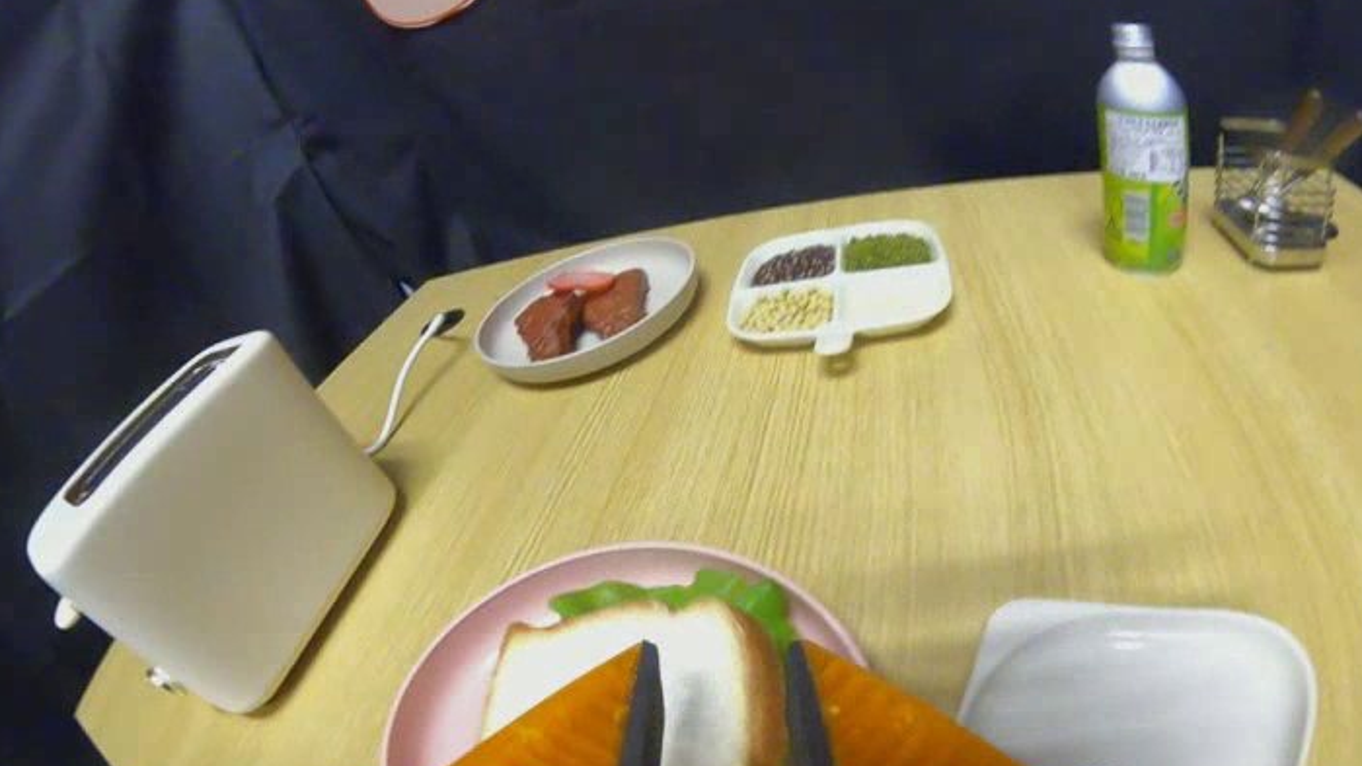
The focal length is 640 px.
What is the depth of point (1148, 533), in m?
0.230
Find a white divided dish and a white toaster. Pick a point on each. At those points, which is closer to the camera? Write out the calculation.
White divided dish: at (895, 297), depth ≈ 41.2 cm
White toaster: at (209, 527), depth ≈ 24.9 cm
Depths: 24.9 < 41.2
Closer: white toaster
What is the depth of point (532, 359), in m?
0.497
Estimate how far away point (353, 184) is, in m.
0.893
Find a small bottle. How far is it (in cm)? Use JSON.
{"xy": [1136, 88], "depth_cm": 28.7}
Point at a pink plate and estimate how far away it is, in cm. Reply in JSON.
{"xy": [435, 722], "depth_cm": 23.0}
